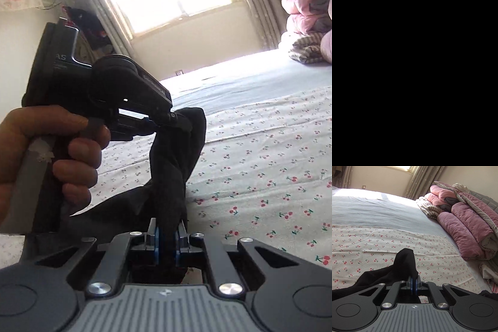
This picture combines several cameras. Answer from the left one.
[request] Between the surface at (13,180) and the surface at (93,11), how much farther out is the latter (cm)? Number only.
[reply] 185.9
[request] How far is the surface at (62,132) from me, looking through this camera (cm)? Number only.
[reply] 15.6
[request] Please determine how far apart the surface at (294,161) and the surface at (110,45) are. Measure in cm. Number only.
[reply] 244.7
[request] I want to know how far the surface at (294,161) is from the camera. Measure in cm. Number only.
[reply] 37.1
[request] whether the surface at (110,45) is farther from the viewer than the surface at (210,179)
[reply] Yes
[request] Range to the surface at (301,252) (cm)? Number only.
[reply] 22.9
